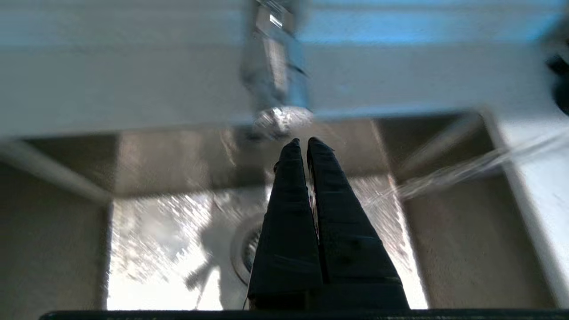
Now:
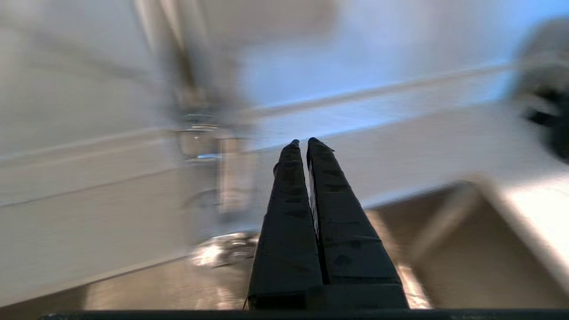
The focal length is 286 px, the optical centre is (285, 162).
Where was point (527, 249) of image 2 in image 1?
[501, 172]
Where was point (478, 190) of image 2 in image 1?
[482, 120]
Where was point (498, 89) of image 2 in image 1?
[538, 30]
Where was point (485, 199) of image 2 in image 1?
[485, 128]
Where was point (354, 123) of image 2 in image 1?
[394, 35]
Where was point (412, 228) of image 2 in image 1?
[412, 142]
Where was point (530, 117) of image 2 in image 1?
[551, 65]
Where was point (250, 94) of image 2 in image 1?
out of view
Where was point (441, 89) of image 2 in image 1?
[485, 18]
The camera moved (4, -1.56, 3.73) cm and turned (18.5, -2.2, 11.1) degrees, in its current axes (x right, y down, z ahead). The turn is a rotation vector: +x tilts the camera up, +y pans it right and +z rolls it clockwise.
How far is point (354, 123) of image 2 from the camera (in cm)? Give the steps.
Match in image 1: (394, 35)
Lens distortion: small
Corrected for the turn = (394, 35) rotated by (-18.5, 2.2, -11.1) degrees = (380, 116)
Parallax in x = 380 - 354 = 26 px
Pixels from centre = 380 - 285 = 95 px
Depth = (focal length * move right - pixels from centre * move ahead) / parallax = (286 * 4 - 95 * 3.73) / 26 = (1144 - 354.35) / 26 = 789.65 / 26 = 30.4 cm
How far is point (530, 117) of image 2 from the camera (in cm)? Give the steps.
Match in image 1: (551, 65)
Lens distortion: small
Corrected for the turn = (551, 65) rotated by (-18.5, 2.2, -11.1) degrees = (535, 111)
Parallax in y = 111 - 117 = -6 px, too small to triangulate
Depth by eye: about 30.7 cm
